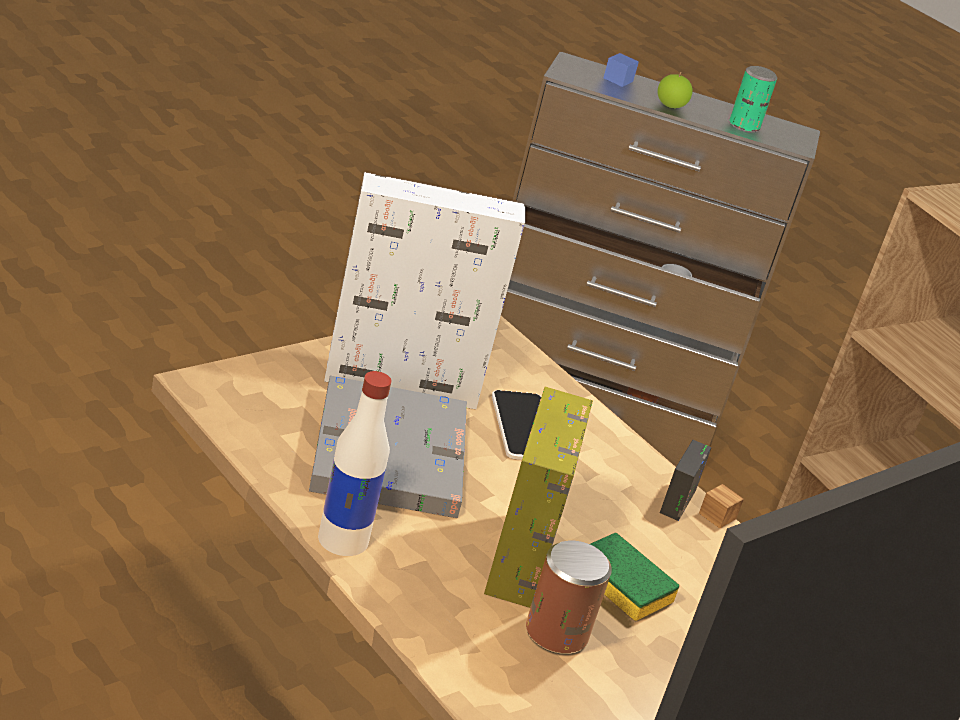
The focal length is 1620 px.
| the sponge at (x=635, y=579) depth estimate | 6.3 feet |
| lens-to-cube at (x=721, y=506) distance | 6.8 feet |
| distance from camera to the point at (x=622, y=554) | 6.4 feet |
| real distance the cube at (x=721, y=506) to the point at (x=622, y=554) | 0.6 feet |
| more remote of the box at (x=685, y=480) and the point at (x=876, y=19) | the point at (x=876, y=19) |
